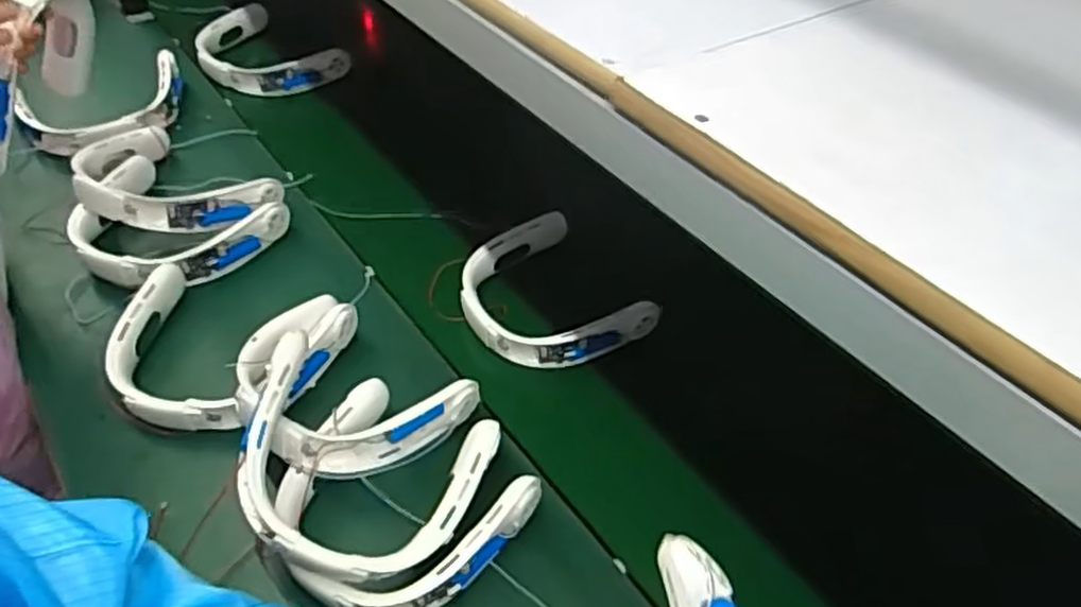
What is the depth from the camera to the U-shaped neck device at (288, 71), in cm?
131.4
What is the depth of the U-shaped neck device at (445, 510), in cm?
68.8
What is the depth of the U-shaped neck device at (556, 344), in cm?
93.0
